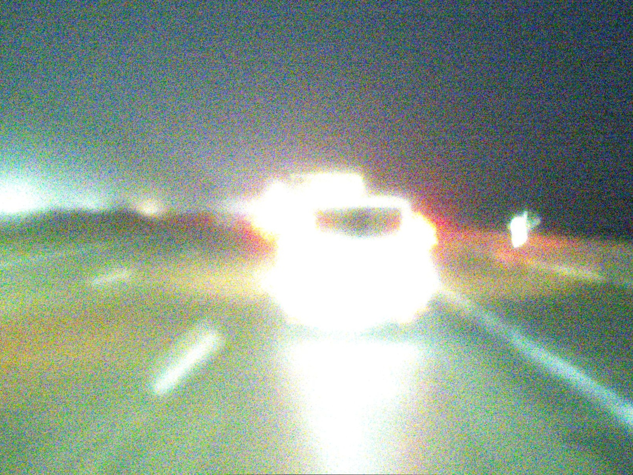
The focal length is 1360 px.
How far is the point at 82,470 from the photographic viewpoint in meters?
8.18

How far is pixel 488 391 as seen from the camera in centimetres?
1200

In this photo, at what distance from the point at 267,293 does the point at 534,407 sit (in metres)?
5.42

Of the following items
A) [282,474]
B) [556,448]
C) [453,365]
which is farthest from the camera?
[453,365]

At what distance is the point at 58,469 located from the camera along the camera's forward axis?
8074 millimetres

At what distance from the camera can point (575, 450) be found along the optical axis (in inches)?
350

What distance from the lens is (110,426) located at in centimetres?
984

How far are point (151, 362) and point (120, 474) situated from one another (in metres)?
5.97

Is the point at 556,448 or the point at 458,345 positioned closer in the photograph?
the point at 556,448

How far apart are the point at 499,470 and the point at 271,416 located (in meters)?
2.61

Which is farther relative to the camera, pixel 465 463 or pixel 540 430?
pixel 540 430

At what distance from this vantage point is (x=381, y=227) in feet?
52.1

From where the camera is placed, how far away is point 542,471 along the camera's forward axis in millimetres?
8343

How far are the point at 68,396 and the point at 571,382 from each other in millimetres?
4795

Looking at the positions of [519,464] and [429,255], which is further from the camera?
[429,255]

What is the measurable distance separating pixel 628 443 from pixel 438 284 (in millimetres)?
6752

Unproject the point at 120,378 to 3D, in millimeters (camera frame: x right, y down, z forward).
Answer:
(-1815, 1296, 12571)

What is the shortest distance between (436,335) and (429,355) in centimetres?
25

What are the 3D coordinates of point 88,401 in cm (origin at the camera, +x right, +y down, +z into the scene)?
(-188, 134, 1114)

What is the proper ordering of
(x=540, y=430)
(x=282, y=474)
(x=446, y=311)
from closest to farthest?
1. (x=282, y=474)
2. (x=540, y=430)
3. (x=446, y=311)

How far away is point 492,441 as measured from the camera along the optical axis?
366 inches

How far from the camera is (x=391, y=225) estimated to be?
15.8 metres

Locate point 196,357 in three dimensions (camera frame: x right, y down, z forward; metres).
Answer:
(-1.32, 1.31, 14.89)
